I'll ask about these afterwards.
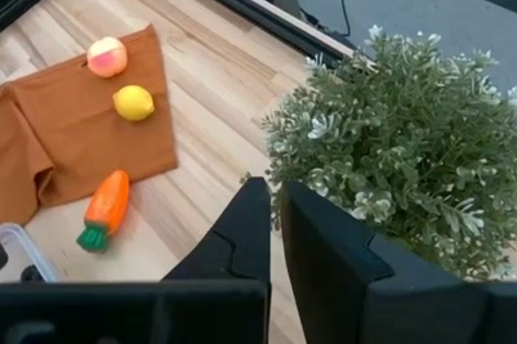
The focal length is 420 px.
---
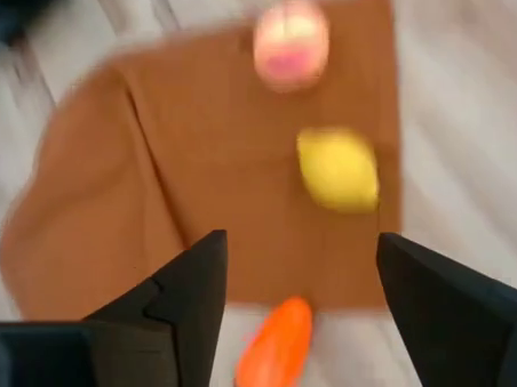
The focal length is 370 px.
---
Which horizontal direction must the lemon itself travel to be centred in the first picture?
Right

